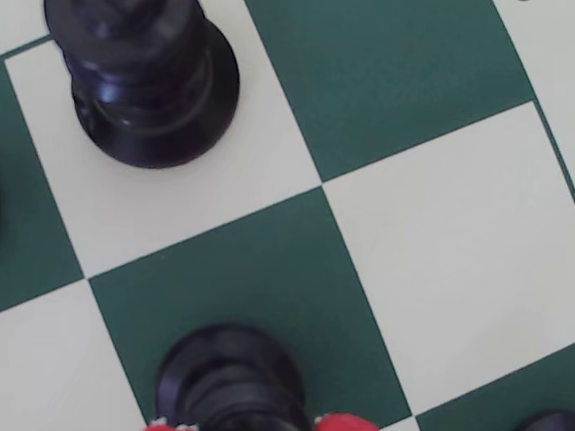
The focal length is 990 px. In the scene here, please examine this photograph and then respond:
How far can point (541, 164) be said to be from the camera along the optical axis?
14.6 centimetres

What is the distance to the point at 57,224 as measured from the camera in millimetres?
140

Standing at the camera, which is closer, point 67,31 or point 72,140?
point 67,31

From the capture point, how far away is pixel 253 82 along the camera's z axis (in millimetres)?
144

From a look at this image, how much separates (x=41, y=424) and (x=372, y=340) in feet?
0.163

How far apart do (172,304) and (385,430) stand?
3.6cm

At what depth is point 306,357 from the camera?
0.461 ft

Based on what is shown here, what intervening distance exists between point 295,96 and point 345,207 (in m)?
0.018

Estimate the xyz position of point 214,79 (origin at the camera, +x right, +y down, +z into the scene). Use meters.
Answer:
(-0.010, -0.019, 0.134)

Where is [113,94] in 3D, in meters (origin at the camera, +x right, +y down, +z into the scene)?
(-0.020, -0.014, 0.111)

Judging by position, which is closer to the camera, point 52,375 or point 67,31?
point 67,31

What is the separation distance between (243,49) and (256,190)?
0.021 metres

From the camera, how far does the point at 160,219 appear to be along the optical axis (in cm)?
14.1

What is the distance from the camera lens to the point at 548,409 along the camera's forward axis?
0.142m

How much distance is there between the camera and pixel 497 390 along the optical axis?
0.466ft

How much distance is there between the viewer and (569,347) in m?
0.143

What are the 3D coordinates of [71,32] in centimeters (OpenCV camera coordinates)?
(-2.1, -1.8, 9.4)

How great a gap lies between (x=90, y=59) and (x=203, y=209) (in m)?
0.050

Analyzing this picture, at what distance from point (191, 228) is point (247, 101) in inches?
0.81

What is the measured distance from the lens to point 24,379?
13.8 centimetres
